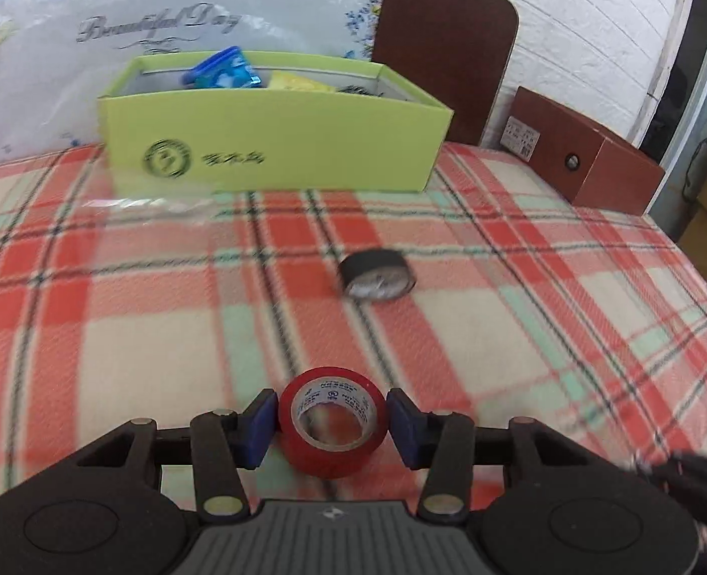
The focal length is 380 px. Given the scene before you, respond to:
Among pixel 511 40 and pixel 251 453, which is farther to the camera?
pixel 511 40

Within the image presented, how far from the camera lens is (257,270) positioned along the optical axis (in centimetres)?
22.7

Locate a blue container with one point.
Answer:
(224, 72)

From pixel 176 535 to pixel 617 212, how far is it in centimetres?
67.9

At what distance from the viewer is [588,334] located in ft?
0.879

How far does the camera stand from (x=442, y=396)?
194mm

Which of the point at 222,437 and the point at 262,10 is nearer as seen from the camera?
the point at 222,437

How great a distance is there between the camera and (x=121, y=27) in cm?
25.2

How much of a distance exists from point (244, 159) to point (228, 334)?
0.473 feet

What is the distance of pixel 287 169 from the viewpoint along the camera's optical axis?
0.285 metres

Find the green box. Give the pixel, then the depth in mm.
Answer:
(277,136), 258 mm

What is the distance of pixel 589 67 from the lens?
49.5 centimetres

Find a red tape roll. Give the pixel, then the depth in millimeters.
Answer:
[331,426], 154 millimeters

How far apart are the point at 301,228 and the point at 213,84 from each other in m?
0.166

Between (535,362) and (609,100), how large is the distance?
68.2 centimetres

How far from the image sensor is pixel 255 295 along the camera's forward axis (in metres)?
0.212

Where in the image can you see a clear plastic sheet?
[156, 201]

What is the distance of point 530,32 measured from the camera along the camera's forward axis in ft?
1.396

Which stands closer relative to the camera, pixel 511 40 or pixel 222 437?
pixel 222 437

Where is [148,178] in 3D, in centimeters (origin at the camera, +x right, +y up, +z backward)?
(-15.2, 8.4, -24.2)

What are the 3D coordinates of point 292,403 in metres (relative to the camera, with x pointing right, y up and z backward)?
(-0.024, -0.045, -0.140)

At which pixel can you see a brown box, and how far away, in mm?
(583, 159), 407 mm

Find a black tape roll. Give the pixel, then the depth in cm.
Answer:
(376, 273), 21.7 cm
